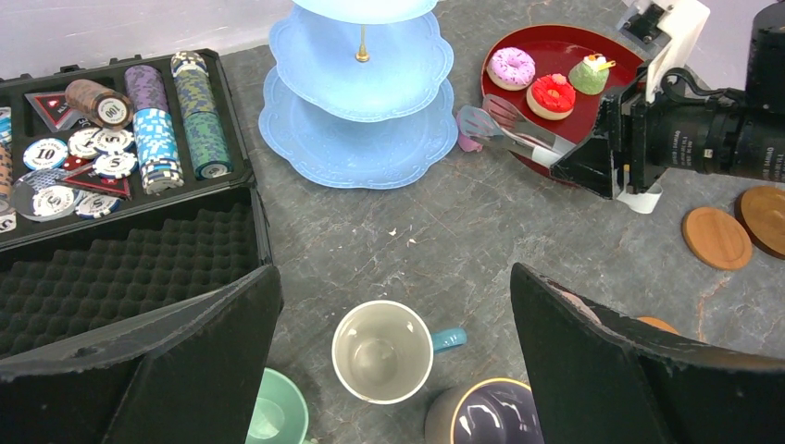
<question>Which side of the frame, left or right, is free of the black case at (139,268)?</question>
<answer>Right.</answer>
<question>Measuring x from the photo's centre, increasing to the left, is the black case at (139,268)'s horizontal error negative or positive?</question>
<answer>Positive.</answer>
